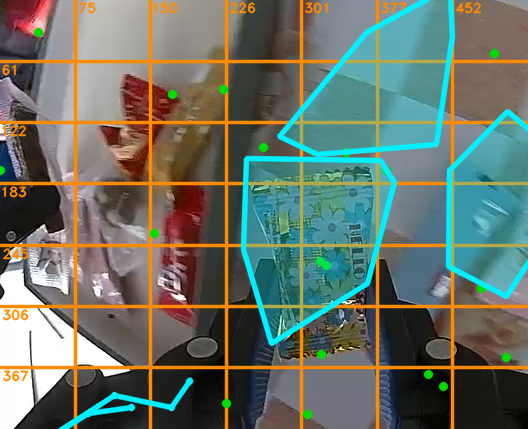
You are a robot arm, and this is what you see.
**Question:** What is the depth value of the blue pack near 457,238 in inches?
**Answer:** 6.9 inches

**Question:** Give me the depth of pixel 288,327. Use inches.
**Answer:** 5.1 inches

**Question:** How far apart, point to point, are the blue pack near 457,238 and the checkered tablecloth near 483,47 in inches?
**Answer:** 3.8 inches

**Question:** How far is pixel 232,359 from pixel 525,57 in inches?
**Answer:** 7.4 inches

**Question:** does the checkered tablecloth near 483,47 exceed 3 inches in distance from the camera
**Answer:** Yes

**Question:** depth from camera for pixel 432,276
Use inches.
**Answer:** 7.2 inches

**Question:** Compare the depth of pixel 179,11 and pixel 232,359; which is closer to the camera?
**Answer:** Pixel 232,359

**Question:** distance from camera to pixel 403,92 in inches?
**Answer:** 7.6 inches

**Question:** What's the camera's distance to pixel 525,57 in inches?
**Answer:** 6.2 inches

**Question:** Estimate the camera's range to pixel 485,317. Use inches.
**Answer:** 7.1 inches

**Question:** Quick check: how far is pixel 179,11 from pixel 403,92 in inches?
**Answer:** 6.6 inches

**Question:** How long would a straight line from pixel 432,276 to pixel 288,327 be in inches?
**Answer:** 3.5 inches

